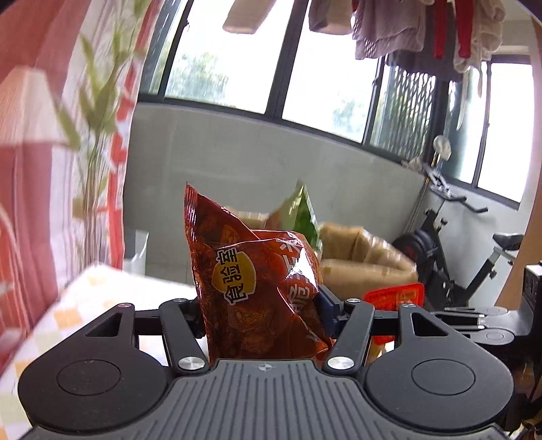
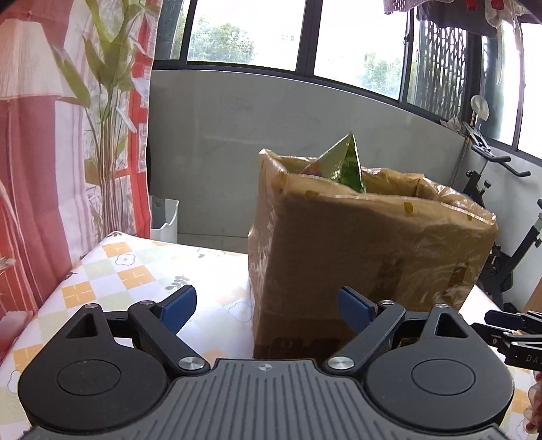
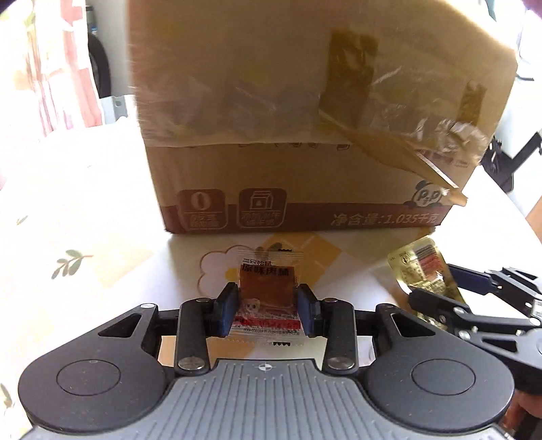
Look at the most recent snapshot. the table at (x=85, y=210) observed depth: 0.7 feet.
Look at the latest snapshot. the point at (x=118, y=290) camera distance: 0.6 feet.
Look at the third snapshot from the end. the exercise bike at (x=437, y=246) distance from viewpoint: 4.6 feet.
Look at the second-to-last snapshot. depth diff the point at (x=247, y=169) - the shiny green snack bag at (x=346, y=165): 3.7 feet.
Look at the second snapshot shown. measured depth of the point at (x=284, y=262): 0.7 feet.
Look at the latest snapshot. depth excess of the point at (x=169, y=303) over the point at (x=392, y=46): 0.2 feet.
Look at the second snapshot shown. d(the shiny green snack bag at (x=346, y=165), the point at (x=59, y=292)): 1.5 feet.
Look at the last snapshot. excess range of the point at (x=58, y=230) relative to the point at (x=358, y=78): 0.3 feet.
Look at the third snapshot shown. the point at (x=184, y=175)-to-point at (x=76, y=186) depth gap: 0.3 feet.
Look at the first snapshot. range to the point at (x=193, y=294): 1.8 feet.
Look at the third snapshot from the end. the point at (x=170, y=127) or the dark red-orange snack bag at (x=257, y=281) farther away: The point at (x=170, y=127).
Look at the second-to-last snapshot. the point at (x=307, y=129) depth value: 4.4 feet.
